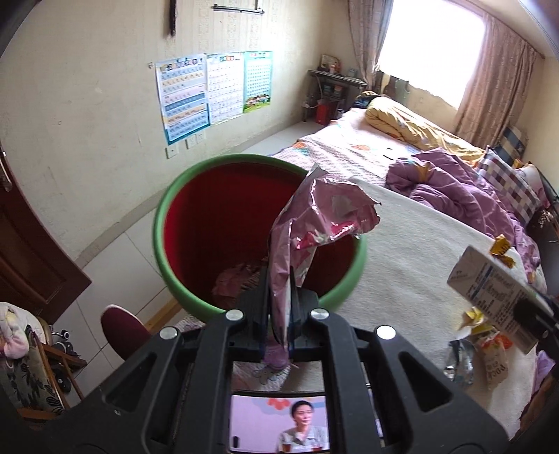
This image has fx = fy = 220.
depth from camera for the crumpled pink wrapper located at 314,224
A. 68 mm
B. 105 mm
B
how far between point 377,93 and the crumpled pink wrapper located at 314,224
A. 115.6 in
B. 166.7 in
A
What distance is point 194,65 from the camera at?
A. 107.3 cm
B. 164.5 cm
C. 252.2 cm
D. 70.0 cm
A
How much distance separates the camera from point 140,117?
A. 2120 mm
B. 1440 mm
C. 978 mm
C
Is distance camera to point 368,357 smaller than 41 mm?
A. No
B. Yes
A
